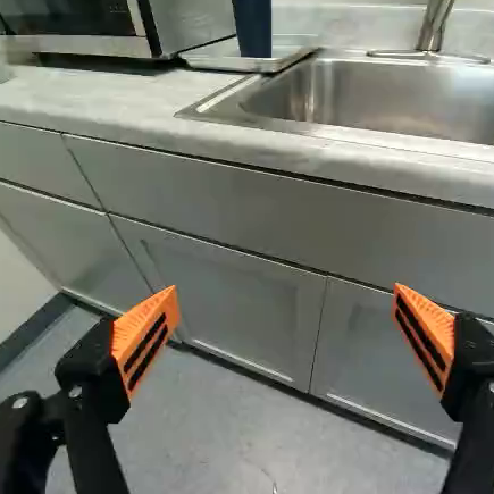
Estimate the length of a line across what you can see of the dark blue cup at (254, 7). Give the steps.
Real size ≈ 7.5 cm
Endpoints: (233, 7), (271, 7)
Size in pixels = 271 - 233 = 38 px
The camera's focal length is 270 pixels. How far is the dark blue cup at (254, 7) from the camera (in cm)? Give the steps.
Depth = focal length × real size / size in pixels = 270 × 7.5 / 38 = 53.3 cm
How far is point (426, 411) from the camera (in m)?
0.65
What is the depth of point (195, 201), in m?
0.42
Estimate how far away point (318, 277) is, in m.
0.44
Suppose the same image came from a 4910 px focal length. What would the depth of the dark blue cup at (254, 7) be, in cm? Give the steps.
Depth = focal length × real size / size in pixels = 4910 × 7.5 / 38 = 969.1 cm
